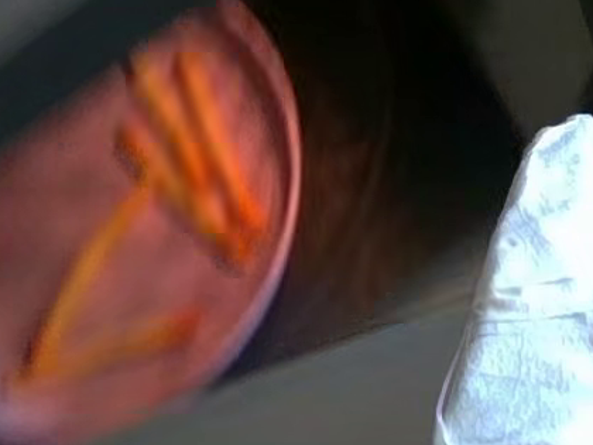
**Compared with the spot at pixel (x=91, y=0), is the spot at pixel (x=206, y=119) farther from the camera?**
yes

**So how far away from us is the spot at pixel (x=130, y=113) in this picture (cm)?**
41.5

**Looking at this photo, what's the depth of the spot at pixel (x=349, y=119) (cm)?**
39.9

